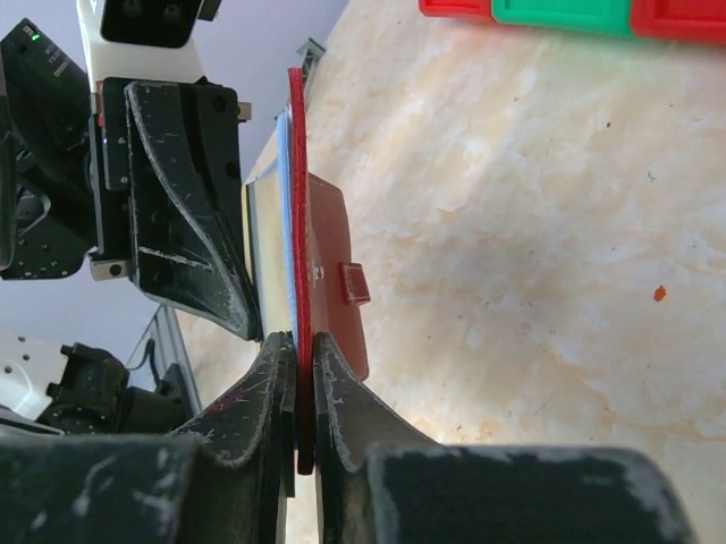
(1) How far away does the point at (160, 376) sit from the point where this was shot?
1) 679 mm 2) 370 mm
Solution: 1) 679 mm
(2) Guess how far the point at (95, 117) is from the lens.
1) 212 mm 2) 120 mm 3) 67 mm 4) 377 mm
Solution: 1) 212 mm
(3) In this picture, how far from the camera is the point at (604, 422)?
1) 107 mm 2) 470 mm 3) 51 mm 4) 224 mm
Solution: 4) 224 mm
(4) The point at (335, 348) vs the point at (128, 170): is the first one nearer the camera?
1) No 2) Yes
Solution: 2) Yes
